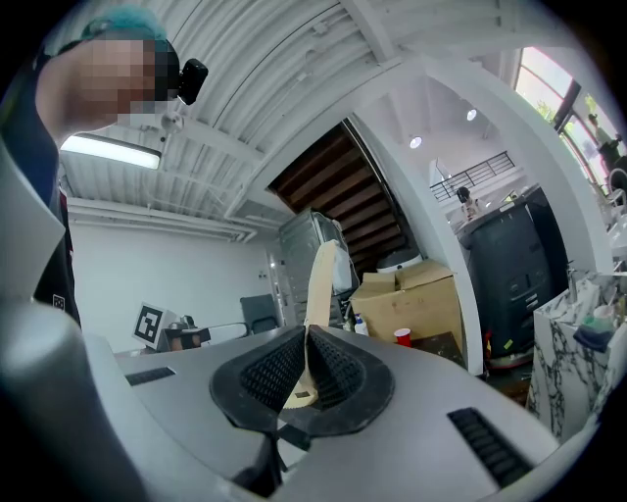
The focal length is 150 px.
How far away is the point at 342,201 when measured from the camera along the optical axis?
6.914ft

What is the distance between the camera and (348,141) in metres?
1.462

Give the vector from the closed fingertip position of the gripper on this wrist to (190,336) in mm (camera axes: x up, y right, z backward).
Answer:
(-77, -177, -59)

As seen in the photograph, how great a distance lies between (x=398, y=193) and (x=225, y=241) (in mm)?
2926

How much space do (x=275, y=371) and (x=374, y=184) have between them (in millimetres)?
2176

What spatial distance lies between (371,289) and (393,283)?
21.3cm

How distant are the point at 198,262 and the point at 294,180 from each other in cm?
193.5

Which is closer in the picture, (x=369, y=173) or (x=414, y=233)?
(x=369, y=173)

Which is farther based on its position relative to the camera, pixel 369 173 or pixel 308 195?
pixel 308 195

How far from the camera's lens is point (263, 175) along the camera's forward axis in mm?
1611

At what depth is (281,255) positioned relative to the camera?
11.140 ft

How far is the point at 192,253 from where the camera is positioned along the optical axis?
197.7cm

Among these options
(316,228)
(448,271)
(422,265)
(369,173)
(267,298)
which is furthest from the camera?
(267,298)

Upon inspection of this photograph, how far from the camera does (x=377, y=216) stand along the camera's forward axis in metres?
2.199

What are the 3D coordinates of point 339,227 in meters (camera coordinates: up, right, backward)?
(0.261, 0.310, -1.702)

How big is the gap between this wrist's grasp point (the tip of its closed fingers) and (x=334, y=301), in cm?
110.4

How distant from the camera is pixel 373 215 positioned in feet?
6.799

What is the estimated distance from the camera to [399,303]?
0.616 meters

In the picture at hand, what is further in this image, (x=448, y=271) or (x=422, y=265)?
(x=422, y=265)

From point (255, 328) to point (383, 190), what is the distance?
9.107 feet

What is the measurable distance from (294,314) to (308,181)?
2.484 metres

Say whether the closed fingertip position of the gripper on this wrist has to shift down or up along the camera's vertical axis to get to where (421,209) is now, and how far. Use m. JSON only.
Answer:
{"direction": "up", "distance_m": 0.327}

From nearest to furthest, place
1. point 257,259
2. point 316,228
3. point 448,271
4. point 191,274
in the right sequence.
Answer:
point 448,271 → point 316,228 → point 191,274 → point 257,259

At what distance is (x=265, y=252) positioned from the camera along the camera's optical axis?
3.098 metres

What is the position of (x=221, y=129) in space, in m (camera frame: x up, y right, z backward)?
(1.242, -0.939, -1.131)

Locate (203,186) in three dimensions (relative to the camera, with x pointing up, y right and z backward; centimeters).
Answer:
(87.3, -150.7, -167.1)

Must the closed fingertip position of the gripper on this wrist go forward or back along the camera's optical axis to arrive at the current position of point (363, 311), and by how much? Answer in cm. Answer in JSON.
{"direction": "forward", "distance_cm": 62.4}
